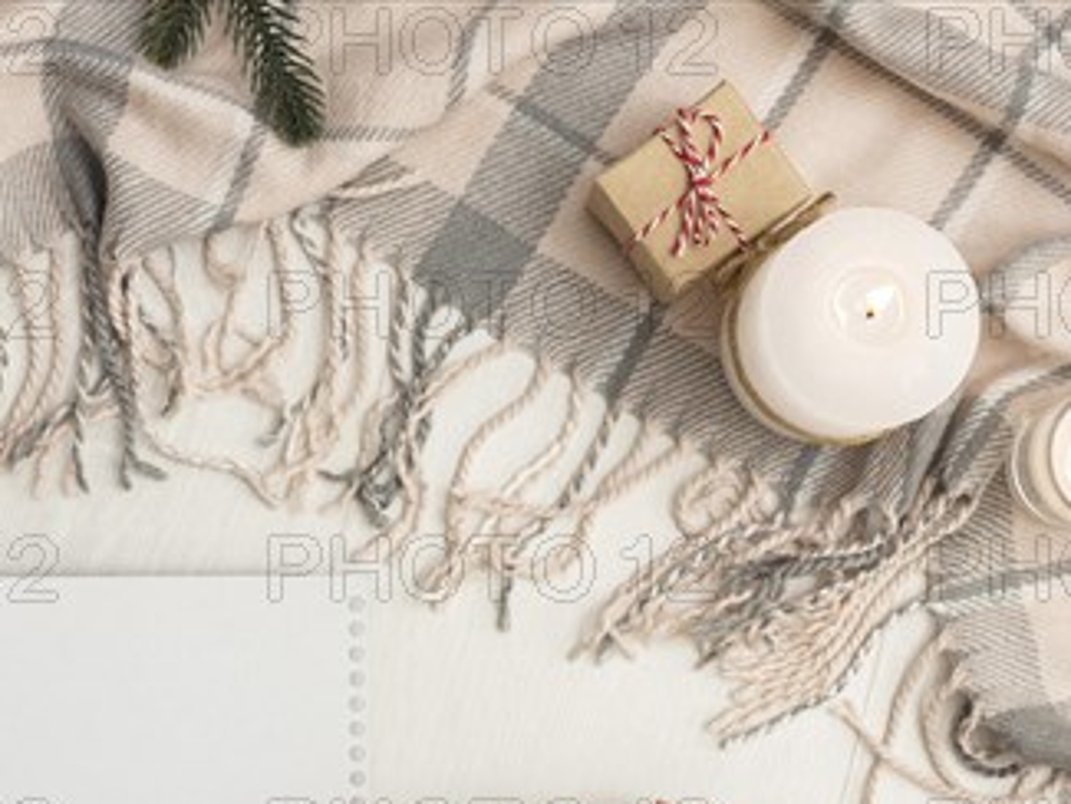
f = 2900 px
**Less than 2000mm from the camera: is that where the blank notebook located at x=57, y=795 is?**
yes

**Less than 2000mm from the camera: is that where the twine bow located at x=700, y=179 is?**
yes

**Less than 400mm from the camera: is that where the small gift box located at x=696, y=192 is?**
no

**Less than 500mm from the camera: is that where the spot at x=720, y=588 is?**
no

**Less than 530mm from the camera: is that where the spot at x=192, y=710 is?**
no

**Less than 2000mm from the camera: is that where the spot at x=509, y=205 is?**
yes

